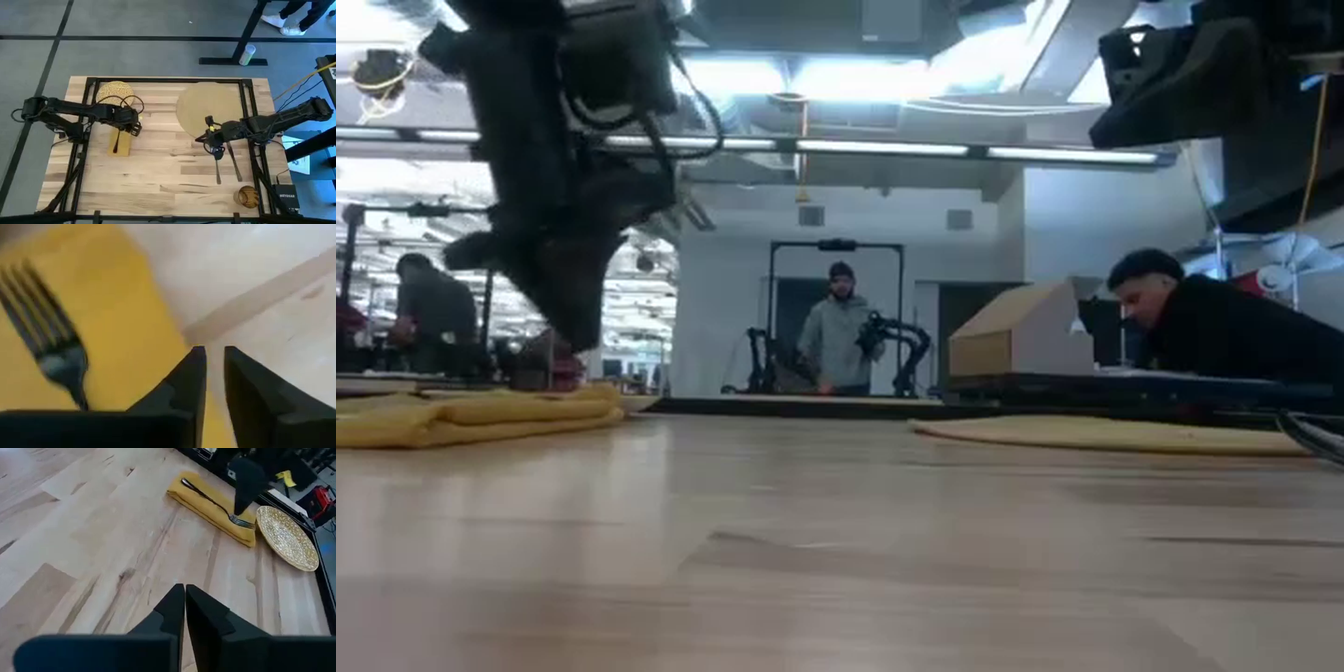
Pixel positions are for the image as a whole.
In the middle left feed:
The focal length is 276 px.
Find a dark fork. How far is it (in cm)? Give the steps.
Position in the image: (39, 321)
Edge pixels: (8, 267), (86, 396)
Size in pixels = sqrt((86 - 8)**2 + (396 - 267)**2) = 151 px
Real size ~ 8.0 cm
Distance = focal length * real size / size in pixels = 276 * 8.0 / 151 = 14.6 cm
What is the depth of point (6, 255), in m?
0.146
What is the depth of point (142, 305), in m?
0.155
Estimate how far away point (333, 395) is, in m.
0.179
